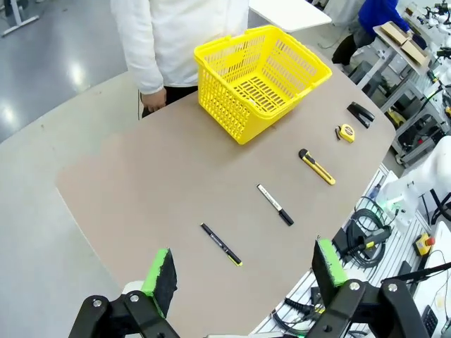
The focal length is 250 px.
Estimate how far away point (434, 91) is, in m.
1.743
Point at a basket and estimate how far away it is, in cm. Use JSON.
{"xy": [257, 73], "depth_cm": 84.4}
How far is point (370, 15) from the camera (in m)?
1.700
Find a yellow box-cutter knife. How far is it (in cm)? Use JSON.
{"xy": [304, 155], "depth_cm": 74.4}
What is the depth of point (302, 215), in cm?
67.5
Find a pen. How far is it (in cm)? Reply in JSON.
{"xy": [221, 244], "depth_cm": 57.9}
